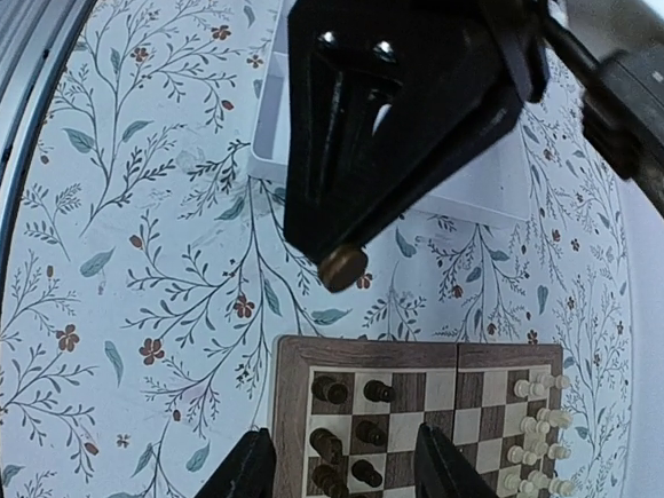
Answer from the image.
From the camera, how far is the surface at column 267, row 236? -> Estimated at 11.4 in.
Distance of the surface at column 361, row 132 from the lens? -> I'd say 5.2 in.
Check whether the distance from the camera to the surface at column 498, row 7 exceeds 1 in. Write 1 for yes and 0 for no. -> 1
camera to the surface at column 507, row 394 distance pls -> I'd estimate 11.9 in.
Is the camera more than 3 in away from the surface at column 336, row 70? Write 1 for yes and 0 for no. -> 1
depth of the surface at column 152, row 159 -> The depth is 10.6 in.
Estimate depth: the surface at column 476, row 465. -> About 11.0 in from the camera.
